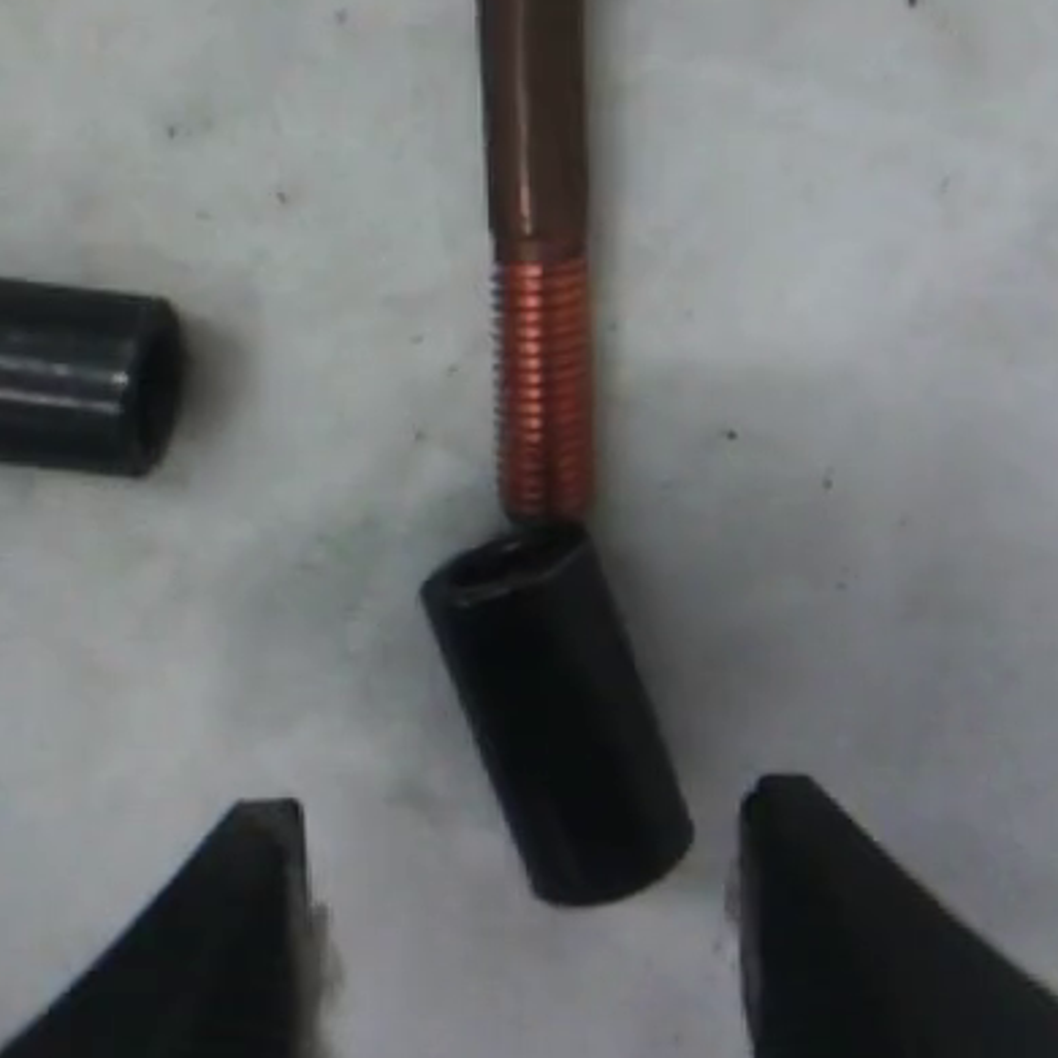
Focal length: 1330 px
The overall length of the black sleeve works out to 3.9 cm.
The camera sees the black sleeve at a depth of 13.1 cm.
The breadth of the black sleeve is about 1.8 cm.
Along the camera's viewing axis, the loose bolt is 12.7 cm out.
